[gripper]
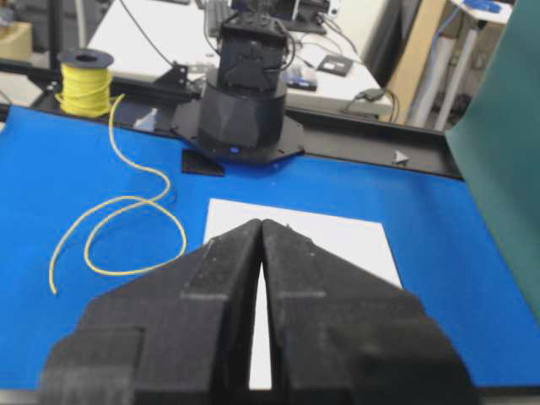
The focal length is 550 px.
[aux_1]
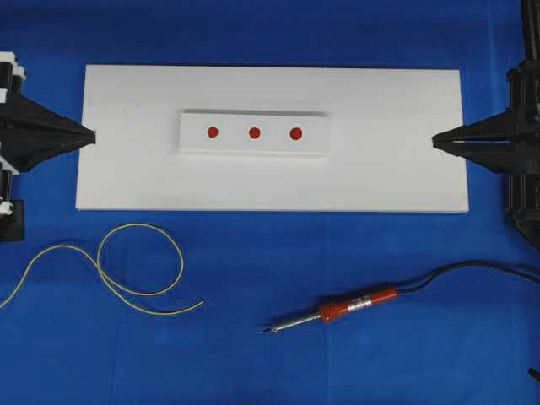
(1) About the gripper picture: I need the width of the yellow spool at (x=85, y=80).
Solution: Looks like 6.8 cm.
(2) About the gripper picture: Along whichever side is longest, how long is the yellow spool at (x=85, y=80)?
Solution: Around 10.2 cm, longest side.
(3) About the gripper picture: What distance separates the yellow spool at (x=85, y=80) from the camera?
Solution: That's 78.0 cm.
